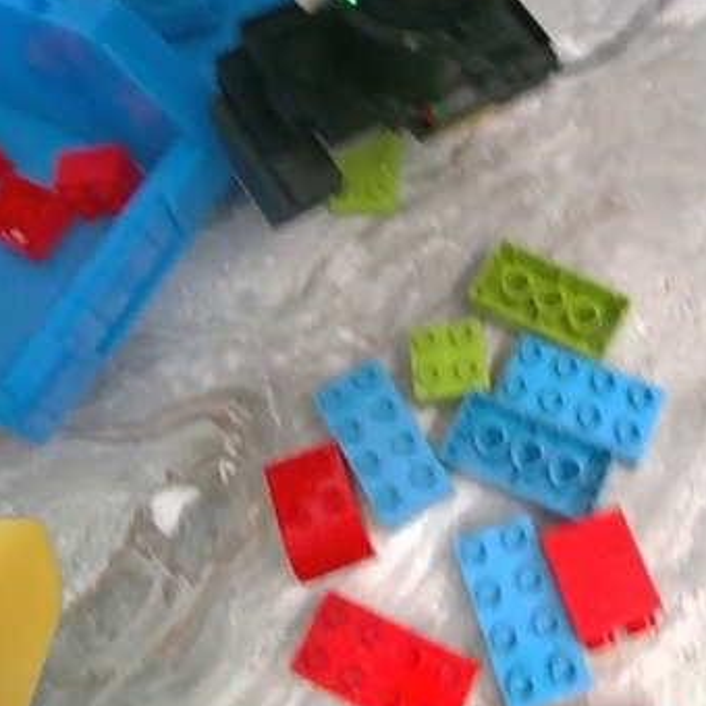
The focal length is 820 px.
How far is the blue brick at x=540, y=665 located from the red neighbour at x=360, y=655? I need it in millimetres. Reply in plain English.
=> Going straight from the blue brick at x=540, y=665 to the red neighbour at x=360, y=655 covers 66 millimetres.
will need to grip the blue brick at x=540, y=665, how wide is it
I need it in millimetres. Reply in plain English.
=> The span of the blue brick at x=540, y=665 from edge to edge is 31 millimetres.
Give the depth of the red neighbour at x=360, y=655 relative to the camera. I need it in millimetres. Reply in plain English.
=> The camera sees the red neighbour at x=360, y=655 at a depth of 297 millimetres.
